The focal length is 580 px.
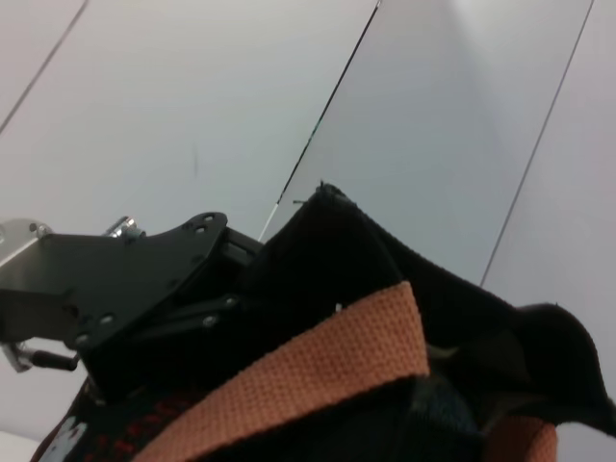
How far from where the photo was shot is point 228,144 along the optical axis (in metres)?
0.960

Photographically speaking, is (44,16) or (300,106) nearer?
(44,16)

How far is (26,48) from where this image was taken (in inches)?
29.61

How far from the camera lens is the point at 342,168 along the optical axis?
3.040ft

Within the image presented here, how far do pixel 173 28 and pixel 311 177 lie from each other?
1.013 feet

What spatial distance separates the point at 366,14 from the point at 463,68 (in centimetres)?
26.7

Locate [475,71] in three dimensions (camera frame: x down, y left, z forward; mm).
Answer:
(-233, -233, 849)

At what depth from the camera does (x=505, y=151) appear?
763 mm

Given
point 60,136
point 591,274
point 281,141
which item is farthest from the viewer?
point 281,141

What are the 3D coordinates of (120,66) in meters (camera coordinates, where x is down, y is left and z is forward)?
(-0.235, 0.275, 0.834)

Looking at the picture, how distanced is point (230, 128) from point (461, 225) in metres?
0.418

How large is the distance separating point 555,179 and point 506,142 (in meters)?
0.089

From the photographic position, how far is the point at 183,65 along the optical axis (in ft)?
2.935

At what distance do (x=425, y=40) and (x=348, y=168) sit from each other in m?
0.240

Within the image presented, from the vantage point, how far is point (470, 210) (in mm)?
760

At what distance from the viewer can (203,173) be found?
0.937m

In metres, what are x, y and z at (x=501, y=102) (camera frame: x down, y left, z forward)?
(-0.177, -0.255, 0.800)

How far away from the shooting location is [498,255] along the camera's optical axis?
71.2 centimetres

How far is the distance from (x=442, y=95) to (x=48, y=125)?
55.2 cm

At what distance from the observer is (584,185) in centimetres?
68.4

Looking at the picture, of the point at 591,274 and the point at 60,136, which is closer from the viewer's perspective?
the point at 591,274

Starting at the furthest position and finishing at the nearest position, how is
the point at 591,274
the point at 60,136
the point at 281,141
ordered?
the point at 281,141 > the point at 60,136 > the point at 591,274

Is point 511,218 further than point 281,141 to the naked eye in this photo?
No
